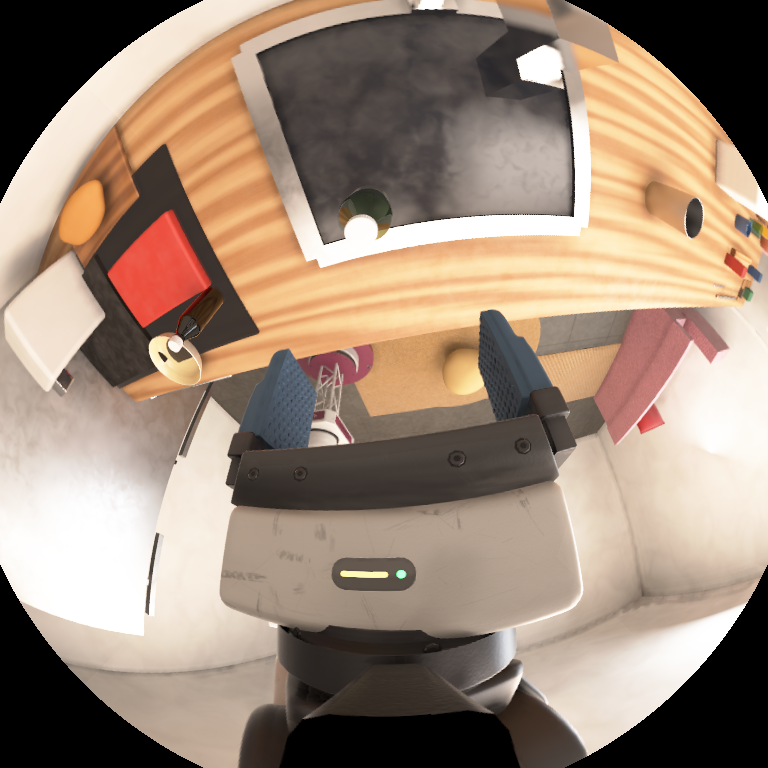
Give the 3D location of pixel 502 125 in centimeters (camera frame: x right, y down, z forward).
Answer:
(18.9, -41.2, 22.4)

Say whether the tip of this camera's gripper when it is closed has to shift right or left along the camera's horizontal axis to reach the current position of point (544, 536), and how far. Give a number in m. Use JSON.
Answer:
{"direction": "right", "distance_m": 0.033}

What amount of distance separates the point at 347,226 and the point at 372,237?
0.087ft

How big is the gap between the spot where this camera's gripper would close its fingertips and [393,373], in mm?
1826

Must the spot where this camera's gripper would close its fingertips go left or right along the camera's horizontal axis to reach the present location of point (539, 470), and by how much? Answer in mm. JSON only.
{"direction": "right", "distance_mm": 36}

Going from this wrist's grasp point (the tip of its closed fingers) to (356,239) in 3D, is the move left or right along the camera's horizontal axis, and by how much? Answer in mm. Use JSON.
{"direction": "left", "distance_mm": 28}

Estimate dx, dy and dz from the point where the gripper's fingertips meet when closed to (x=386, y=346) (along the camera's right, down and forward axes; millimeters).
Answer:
(15, -245, 1623)

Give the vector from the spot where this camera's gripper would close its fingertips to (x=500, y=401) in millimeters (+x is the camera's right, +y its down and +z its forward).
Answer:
(47, 21, -31)

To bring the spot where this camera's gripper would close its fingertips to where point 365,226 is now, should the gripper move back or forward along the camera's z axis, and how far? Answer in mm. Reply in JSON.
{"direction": "forward", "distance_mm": 78}

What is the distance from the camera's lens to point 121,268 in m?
0.33

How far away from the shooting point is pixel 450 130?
0.24 meters

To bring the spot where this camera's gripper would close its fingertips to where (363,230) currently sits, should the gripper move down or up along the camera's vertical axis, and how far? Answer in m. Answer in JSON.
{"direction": "up", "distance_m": 0.131}

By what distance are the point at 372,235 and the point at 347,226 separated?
0.03 meters

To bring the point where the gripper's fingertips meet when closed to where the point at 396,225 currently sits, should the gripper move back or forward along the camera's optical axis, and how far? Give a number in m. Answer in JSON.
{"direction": "forward", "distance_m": 0.248}

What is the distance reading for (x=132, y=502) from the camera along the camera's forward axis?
24.79 inches

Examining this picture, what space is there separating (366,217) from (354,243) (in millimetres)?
29

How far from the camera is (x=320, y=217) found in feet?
1.19

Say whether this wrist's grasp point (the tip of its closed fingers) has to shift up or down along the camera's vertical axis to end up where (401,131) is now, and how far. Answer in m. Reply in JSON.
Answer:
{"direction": "up", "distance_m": 0.369}

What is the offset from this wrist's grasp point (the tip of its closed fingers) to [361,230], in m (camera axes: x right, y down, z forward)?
(-0.023, -0.131, 0.081)

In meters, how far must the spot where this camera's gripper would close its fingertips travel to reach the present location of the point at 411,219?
0.36
